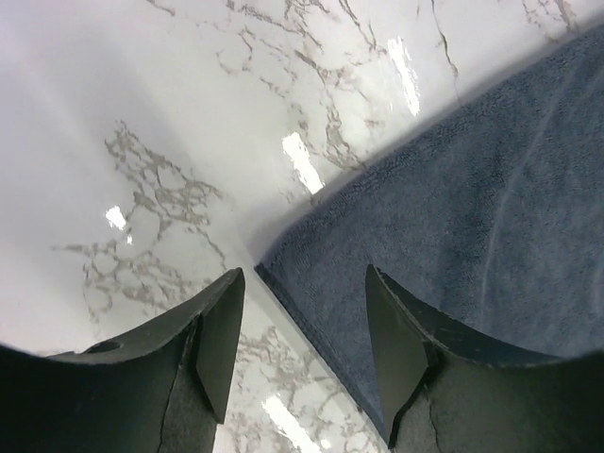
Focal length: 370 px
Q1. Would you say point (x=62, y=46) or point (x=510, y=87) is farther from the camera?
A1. Point (x=510, y=87)

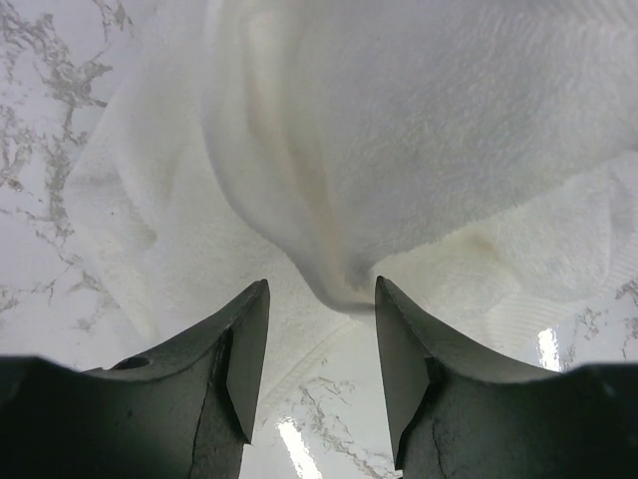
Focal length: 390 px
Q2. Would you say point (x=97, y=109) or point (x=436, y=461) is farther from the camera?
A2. Point (x=97, y=109)

